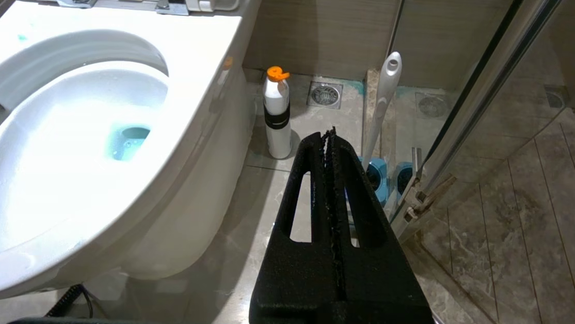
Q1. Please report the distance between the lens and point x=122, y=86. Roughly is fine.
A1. Approx. 24 inches.

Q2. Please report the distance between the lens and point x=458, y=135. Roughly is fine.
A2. Approx. 14 inches.

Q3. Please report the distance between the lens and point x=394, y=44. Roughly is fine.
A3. Approx. 34 inches.

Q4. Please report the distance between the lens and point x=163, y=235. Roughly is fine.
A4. Approx. 22 inches.

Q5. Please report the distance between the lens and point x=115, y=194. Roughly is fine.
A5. Approx. 15 inches.

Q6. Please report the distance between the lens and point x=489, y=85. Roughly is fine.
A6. Approx. 11 inches.

